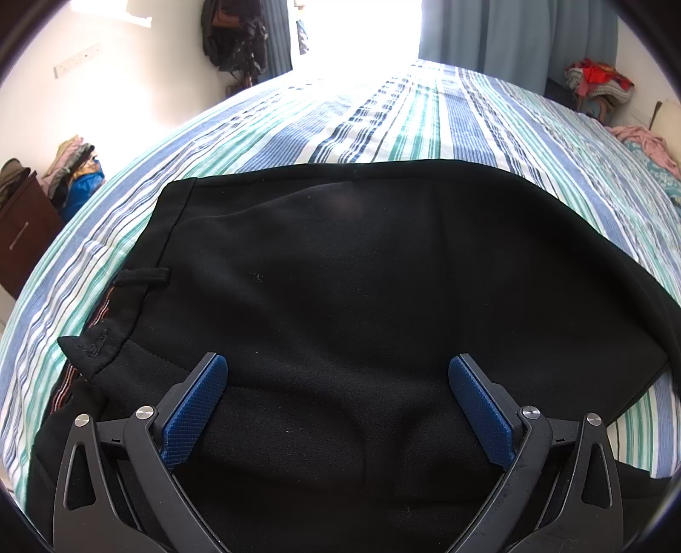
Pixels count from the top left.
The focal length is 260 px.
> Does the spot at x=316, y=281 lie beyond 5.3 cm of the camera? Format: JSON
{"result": true}
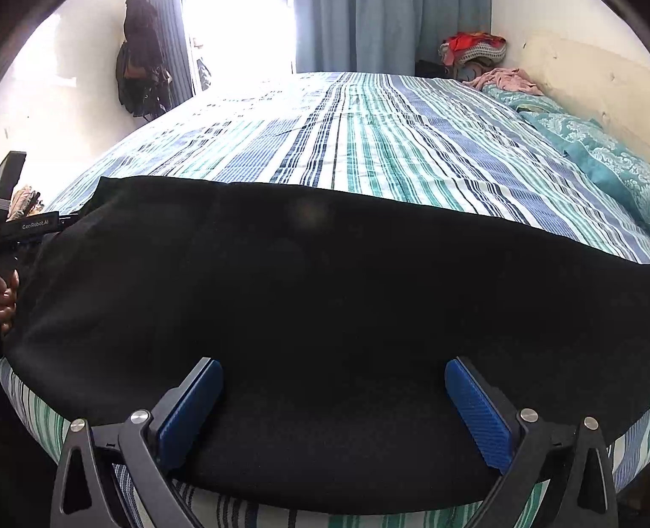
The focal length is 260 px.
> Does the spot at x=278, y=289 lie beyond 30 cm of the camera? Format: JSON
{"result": false}
